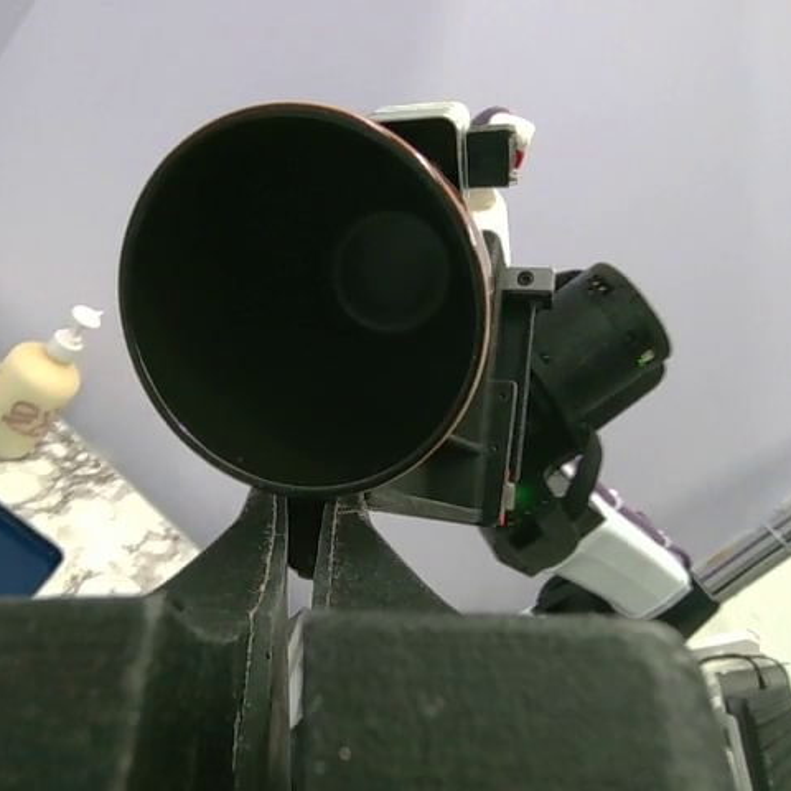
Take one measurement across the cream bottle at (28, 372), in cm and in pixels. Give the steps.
Physical size: about 7.4 cm
Endpoints: (7, 356), (68, 402)
Size in pixels = sqrt((68 - 7)^2 + (402 - 356)^2) = 76 px
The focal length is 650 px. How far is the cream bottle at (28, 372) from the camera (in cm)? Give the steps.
Distance from the camera = focal length * physical size / size in pixels = 650 * 7.4 / 76 = 63.3 cm
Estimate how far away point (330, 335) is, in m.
0.156
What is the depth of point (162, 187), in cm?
10.5
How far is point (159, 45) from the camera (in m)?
0.724
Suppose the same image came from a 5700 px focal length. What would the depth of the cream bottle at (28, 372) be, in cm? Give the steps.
Distance from the camera = focal length * physical size / size in pixels = 5700 * 7.4 / 76 = 555.0 cm
